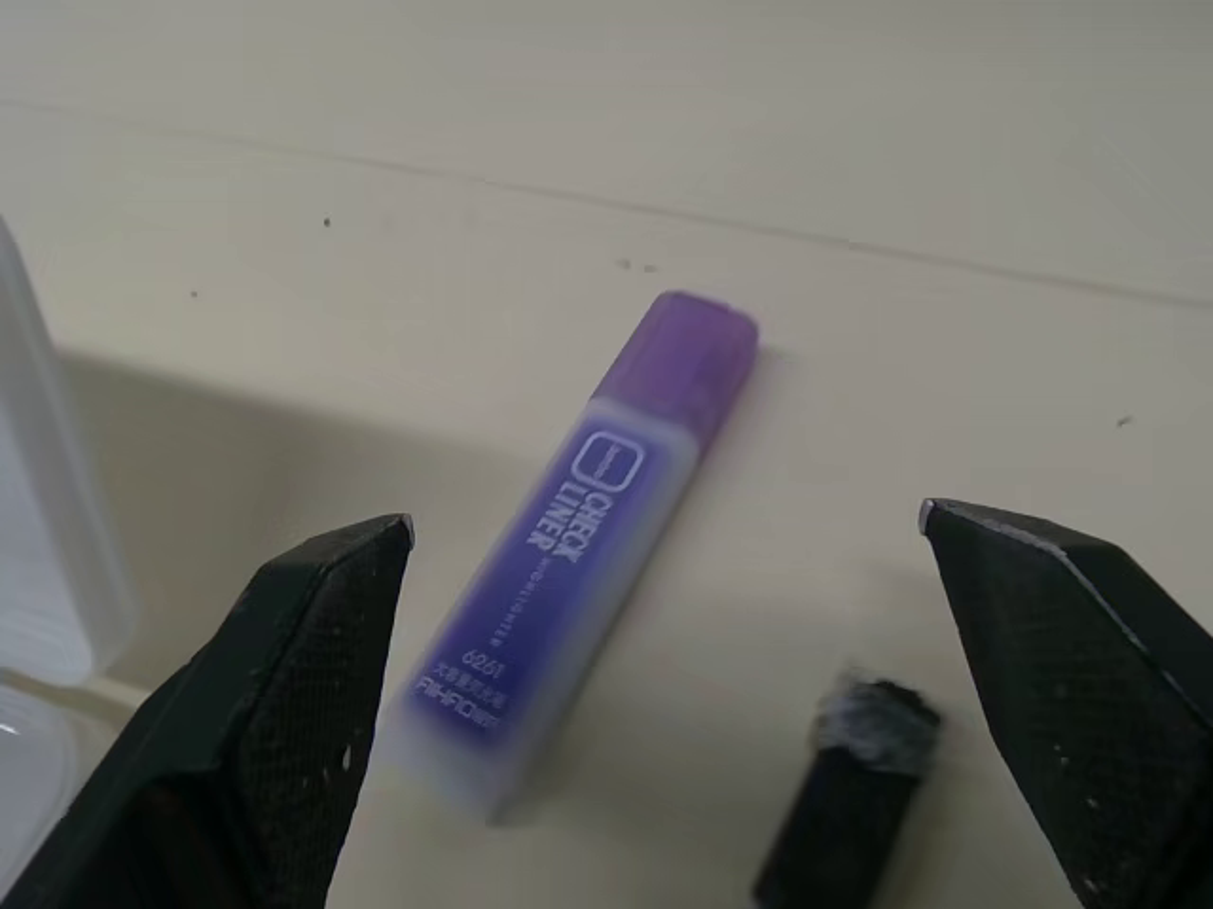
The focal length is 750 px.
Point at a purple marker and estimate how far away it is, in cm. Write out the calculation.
Position in the image: (579, 561)
Opposite edges: (521, 509), (640, 576)
Apparent span = sqrt((640 - 521)^2 + (576 - 509)^2) = 137 px
Real span ≈ 2.6 cm
Distance from the camera = focal length * real span / apparent span = 750 * 2.6 / 137 = 14.2 cm
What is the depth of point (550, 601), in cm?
13.1
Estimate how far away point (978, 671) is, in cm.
8.7
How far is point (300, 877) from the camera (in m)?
0.07
